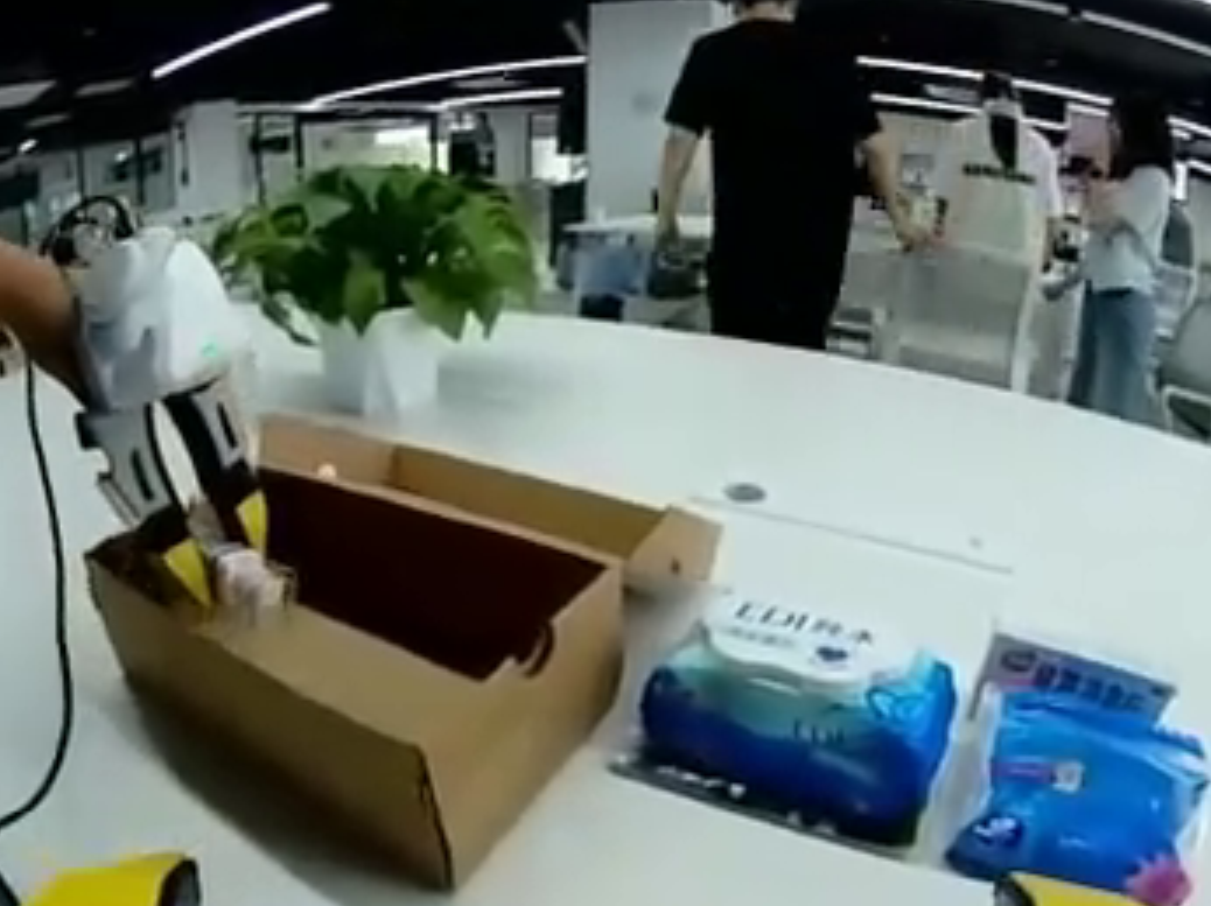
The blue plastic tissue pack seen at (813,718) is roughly 102 mm across.
